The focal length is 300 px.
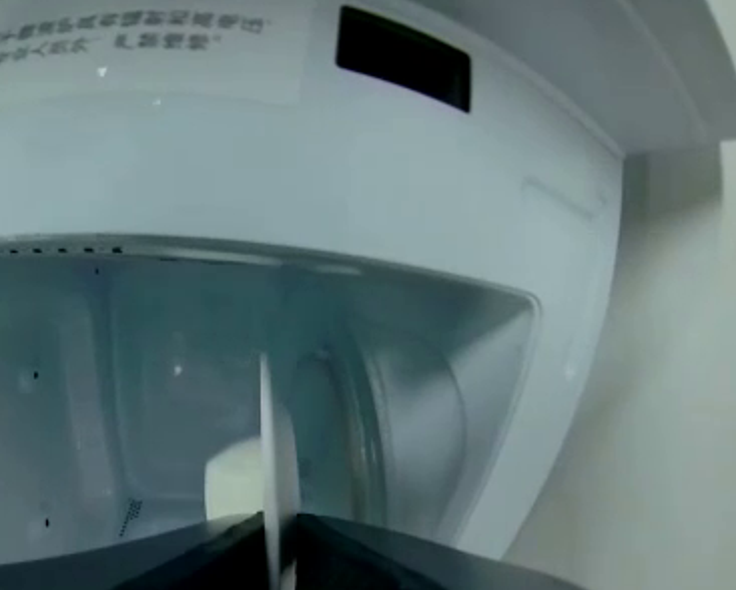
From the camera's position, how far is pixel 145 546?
46 millimetres

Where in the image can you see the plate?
[275, 470]

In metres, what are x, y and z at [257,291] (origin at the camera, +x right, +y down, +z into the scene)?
(-0.099, -0.005, 0.264)

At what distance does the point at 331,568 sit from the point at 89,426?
0.267m

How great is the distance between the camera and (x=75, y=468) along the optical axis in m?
0.153

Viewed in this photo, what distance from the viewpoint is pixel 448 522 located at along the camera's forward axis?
7.7cm

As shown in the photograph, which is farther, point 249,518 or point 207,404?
point 207,404

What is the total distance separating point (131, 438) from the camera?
22.8 centimetres

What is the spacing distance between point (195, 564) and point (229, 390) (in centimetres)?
24.4

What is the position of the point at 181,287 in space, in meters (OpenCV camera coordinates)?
(-0.164, -0.012, 0.239)

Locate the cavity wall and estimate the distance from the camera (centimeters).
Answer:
[57,390], 14.7 centimeters

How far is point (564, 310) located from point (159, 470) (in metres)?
0.374

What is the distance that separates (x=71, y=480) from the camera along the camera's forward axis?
14.3 cm

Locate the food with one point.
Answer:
(235, 488)

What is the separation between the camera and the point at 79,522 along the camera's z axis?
0.446 ft

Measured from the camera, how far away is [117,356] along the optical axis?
0.218 m

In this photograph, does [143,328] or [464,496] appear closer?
[464,496]

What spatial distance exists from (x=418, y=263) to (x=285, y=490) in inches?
3.51

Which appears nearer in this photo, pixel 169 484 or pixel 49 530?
pixel 49 530

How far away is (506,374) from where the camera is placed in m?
0.070
